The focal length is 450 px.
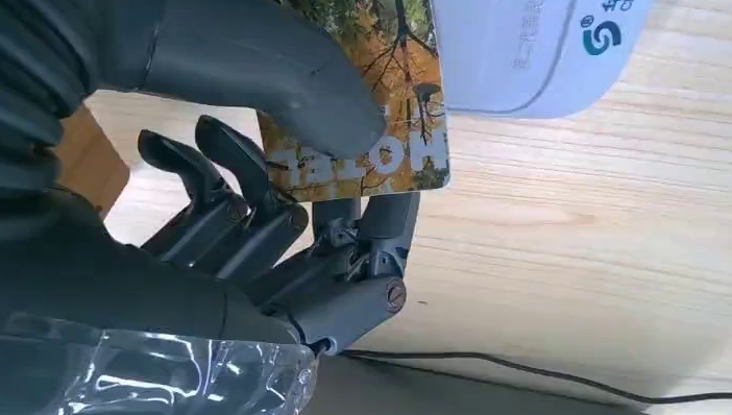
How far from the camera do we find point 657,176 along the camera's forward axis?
0.668 ft

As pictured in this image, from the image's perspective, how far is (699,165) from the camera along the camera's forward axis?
7.67 inches

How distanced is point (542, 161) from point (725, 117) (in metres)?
0.07

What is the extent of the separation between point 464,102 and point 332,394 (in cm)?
31.0

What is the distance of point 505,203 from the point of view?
0.23m

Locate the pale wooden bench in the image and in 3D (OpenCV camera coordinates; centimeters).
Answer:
(605, 235), at (12.9, 1.5, 24.0)

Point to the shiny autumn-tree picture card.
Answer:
[365,67]

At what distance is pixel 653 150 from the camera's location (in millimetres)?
192

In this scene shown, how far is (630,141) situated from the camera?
0.626 ft

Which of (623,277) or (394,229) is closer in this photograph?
(394,229)

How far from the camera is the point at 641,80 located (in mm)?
168

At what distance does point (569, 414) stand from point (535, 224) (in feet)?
0.79

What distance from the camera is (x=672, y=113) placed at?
177mm

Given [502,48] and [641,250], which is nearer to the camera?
[502,48]

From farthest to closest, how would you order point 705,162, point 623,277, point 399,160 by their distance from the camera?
point 623,277
point 705,162
point 399,160

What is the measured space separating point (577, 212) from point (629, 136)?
0.173ft

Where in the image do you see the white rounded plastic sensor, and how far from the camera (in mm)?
[520, 27], 130 mm

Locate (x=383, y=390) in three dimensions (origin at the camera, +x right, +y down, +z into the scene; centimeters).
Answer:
(1.5, 15.7, 39.0)

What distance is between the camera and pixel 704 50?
15.5 cm

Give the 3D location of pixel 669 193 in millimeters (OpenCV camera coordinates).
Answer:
(144, -7, 210)
